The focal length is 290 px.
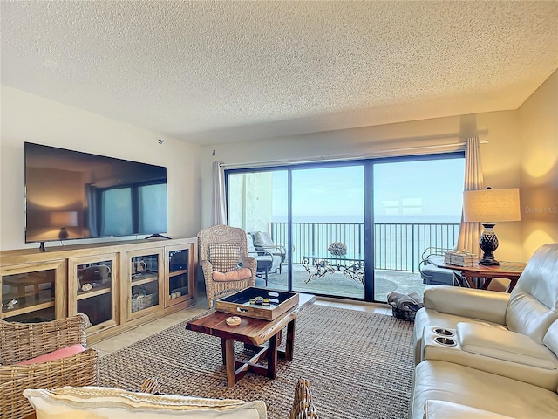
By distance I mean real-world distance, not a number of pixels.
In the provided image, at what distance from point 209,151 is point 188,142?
37 cm

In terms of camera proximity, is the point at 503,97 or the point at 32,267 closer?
the point at 32,267

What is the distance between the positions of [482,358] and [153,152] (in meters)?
4.14

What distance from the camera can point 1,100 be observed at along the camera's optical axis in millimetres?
2537

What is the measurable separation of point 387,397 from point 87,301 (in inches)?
109

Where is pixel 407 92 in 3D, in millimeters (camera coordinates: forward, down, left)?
(2758, -1123, -1240)

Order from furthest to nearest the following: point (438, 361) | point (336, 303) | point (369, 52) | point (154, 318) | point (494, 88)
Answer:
1. point (336, 303)
2. point (154, 318)
3. point (494, 88)
4. point (369, 52)
5. point (438, 361)

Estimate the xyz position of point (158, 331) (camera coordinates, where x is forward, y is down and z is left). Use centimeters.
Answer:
(304, 129, 128)

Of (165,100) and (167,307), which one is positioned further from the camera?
(167,307)

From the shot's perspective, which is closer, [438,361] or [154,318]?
[438,361]

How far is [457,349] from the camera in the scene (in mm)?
1450

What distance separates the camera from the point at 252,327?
6.50 ft

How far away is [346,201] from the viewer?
168 inches

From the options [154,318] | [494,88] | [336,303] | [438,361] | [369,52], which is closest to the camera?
[438,361]

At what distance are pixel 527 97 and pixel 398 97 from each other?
4.10ft

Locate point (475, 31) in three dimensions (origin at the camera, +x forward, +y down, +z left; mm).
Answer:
(1806, -1120, -1241)

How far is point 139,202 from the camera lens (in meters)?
3.53

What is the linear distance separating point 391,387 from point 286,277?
3013mm

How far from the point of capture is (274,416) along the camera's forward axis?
1696mm

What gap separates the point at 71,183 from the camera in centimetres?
281

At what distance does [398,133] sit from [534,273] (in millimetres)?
2308

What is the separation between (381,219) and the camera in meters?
4.01

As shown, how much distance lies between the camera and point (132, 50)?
2.01 metres
